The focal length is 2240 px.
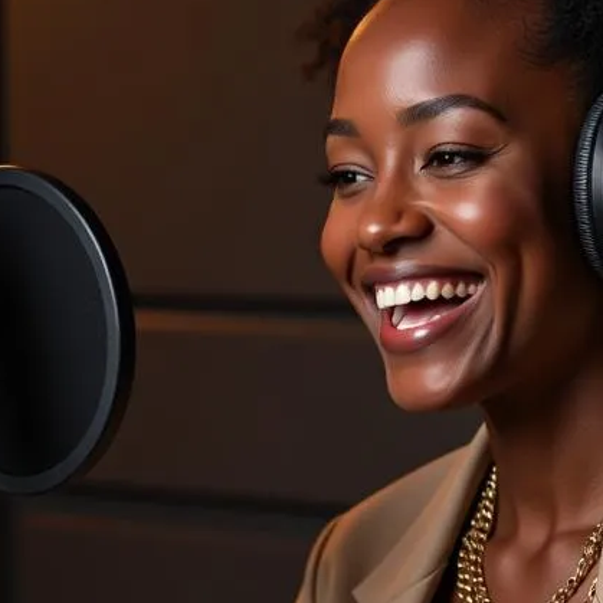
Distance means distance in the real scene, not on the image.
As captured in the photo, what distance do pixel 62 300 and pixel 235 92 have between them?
164cm

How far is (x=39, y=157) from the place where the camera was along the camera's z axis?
2.77 metres

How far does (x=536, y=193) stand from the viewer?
4.27 ft

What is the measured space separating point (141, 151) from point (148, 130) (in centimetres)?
3

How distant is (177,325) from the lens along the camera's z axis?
265 centimetres

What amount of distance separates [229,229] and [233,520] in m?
0.34

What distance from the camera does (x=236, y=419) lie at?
2.59m

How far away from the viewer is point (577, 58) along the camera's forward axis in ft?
4.37

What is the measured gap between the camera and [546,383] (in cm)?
137

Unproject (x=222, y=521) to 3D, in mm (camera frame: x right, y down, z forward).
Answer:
(-93, 257, 2617)

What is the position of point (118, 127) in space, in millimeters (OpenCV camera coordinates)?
(-216, -206, 2701)

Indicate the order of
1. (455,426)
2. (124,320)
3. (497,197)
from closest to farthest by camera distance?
(124,320), (497,197), (455,426)

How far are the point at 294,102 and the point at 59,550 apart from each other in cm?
64

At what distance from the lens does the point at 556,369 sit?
1.36 metres

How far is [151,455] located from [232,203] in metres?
0.32

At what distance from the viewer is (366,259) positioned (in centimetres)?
134

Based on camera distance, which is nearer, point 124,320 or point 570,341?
point 124,320

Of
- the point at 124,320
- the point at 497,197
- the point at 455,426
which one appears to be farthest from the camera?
the point at 455,426

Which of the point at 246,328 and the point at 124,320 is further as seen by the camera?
the point at 246,328

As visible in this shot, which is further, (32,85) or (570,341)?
(32,85)

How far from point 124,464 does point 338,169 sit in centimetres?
136

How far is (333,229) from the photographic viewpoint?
53.9 inches

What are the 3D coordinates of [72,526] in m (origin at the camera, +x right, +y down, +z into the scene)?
(-0.28, 0.27, 2.73)
